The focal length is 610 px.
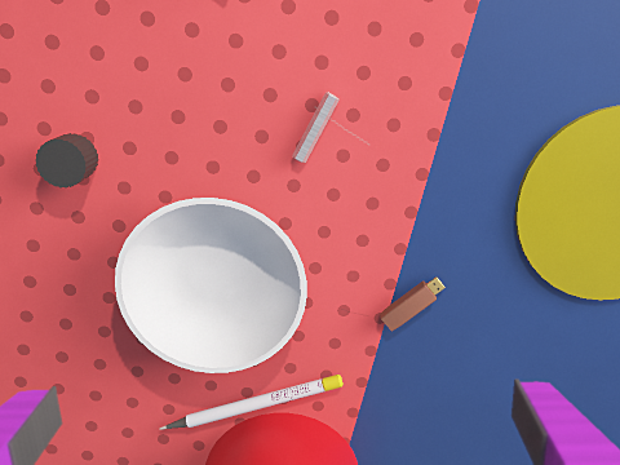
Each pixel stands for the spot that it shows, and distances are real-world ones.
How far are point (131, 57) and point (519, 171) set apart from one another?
0.200 metres

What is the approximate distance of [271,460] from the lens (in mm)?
316

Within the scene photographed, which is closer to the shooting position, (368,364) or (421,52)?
(421,52)

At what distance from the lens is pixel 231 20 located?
287mm

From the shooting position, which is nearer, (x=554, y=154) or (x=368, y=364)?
(x=554, y=154)

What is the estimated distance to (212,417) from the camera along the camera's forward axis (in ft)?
1.141

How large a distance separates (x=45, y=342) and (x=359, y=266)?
0.178 metres

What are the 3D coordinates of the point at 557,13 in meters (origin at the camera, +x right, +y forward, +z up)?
(0.118, 0.283, 0.104)

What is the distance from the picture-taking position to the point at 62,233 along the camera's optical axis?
1.056 feet

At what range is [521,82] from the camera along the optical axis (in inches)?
11.56

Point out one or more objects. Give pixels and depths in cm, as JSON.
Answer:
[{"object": "bowl", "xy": [211, 284], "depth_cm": 32.5}, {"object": "coaster", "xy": [616, 202], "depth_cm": 30.8}, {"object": "plug", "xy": [411, 304], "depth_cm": 32.3}, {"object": "cap", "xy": [66, 160], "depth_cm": 29.2}, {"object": "pen", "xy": [257, 402], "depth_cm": 34.5}]

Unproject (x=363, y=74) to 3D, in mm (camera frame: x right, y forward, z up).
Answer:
(26, 294, 77)

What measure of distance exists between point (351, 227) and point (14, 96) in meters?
0.177

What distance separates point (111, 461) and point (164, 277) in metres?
0.128

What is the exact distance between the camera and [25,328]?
13.38 inches

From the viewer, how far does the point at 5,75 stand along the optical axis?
297mm

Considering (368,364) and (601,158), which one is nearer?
(601,158)

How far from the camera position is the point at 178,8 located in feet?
0.939
